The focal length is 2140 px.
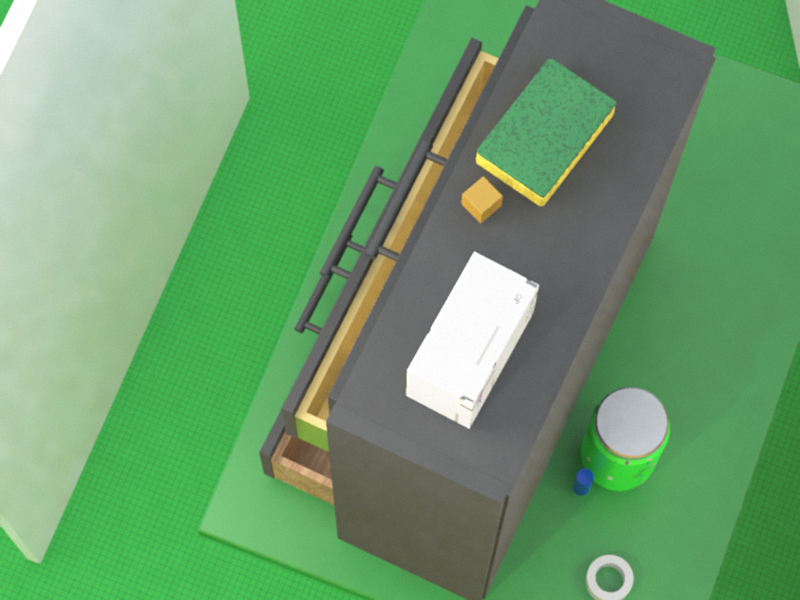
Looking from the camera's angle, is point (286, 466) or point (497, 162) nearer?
point (497, 162)

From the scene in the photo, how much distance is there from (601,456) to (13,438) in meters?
0.786

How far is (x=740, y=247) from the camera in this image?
2427 mm

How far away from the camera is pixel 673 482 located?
2.340 meters

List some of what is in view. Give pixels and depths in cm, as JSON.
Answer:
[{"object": "cube", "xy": [481, 199], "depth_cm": 189.5}, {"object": "sponge", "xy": [545, 132], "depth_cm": 191.3}]

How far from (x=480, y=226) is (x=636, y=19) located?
0.252m

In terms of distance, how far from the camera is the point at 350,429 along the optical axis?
6.081 feet

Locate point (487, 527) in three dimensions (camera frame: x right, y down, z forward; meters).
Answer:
(0.080, 0.207, 1.941)

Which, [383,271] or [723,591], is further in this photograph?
[723,591]

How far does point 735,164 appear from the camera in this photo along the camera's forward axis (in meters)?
2.458

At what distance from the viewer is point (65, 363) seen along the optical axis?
2.733m

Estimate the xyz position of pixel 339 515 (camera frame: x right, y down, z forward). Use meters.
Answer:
(-0.062, 0.222, 2.199)

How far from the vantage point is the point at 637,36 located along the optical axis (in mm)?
1974

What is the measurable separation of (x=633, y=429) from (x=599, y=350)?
0.530ft

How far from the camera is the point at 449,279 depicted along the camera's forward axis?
189.8cm

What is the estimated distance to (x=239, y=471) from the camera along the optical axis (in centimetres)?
234.1

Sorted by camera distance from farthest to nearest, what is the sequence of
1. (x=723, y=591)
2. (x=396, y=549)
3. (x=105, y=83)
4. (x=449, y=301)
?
(x=723, y=591) > (x=105, y=83) > (x=396, y=549) > (x=449, y=301)

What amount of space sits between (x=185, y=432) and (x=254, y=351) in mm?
155
